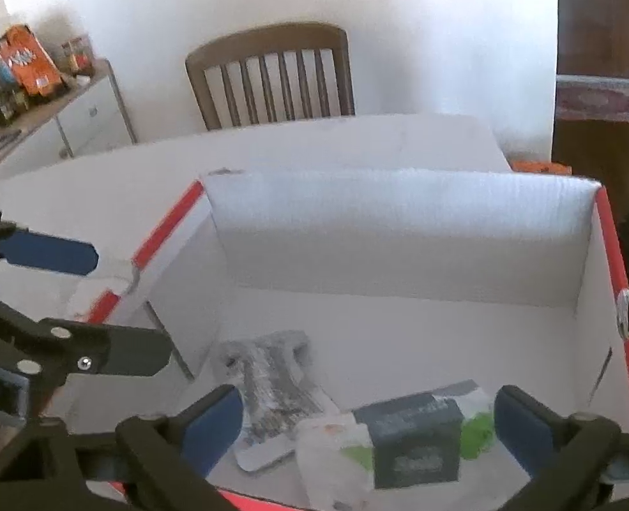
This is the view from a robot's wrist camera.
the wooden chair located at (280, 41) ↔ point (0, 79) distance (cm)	89
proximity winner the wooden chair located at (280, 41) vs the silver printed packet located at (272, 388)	silver printed packet
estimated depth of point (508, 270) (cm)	31
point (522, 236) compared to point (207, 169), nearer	point (522, 236)
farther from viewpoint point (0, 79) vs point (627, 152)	point (627, 152)
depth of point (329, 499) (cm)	22
